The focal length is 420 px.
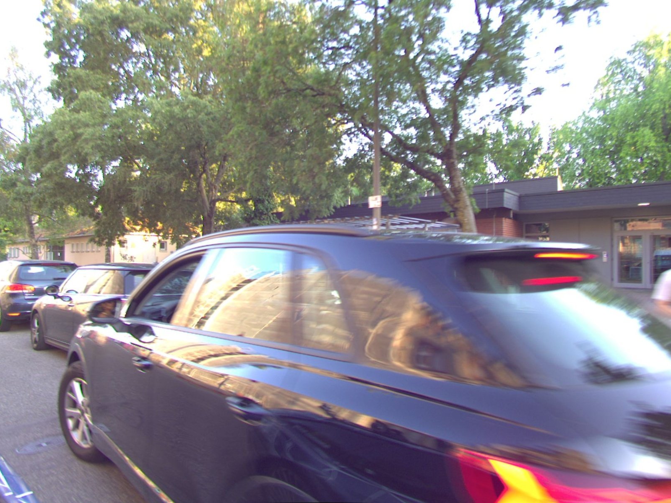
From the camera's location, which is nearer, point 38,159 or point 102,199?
point 38,159

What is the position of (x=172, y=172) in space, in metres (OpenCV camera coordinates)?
(-5.28, -2.35, 12.53)

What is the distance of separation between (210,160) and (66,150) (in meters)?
4.48

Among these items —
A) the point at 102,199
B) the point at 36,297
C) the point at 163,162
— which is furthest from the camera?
the point at 102,199

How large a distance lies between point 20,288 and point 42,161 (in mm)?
8818

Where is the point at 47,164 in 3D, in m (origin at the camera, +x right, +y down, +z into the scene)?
(-11.25, -3.17, 15.18)

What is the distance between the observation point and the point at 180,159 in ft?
41.9

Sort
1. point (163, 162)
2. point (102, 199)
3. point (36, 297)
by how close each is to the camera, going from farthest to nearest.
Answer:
point (102, 199), point (163, 162), point (36, 297)

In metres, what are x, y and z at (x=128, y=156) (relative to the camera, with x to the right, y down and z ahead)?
(-8.08, -3.46, 15.14)

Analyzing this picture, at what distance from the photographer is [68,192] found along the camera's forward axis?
548 inches

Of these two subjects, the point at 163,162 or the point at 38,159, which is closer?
the point at 163,162

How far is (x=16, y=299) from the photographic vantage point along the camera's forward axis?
8046mm

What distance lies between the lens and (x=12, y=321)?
8250 millimetres

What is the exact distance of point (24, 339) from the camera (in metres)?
7.38

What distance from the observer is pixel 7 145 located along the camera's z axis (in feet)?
79.6

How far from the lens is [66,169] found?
12847 millimetres

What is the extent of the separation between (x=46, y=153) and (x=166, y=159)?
6.47 metres

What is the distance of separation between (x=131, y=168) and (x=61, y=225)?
19727 millimetres

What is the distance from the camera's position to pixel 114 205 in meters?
15.8

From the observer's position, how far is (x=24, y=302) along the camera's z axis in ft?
26.5

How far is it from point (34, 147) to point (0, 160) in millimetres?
14539

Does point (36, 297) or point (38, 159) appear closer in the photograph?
point (36, 297)

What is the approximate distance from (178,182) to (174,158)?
0.93 metres
